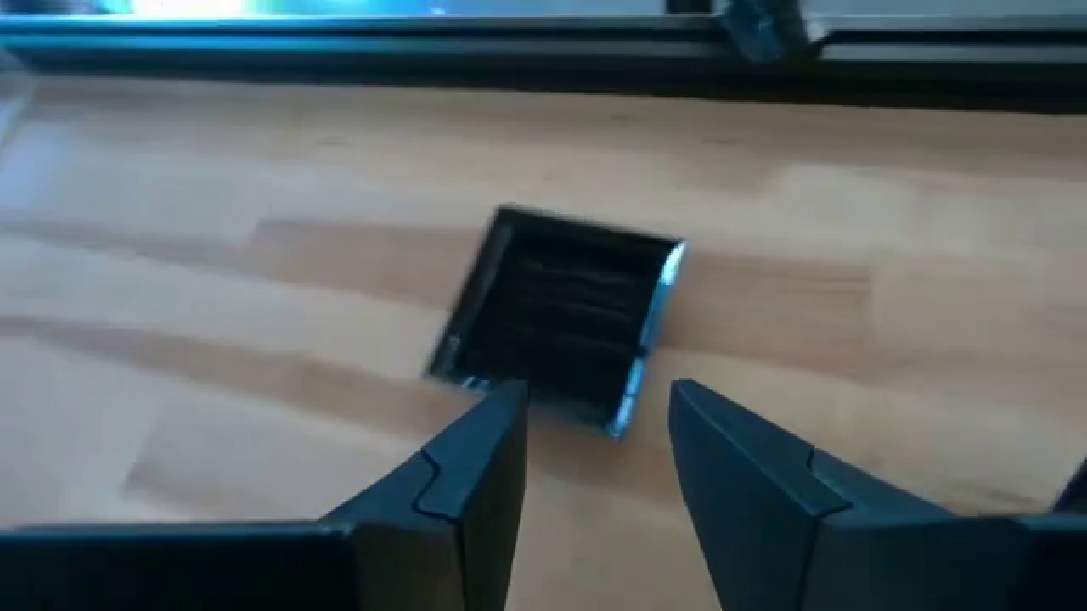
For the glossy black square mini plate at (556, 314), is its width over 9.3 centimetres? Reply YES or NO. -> NO
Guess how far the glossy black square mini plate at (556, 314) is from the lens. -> approx. 176 millimetres
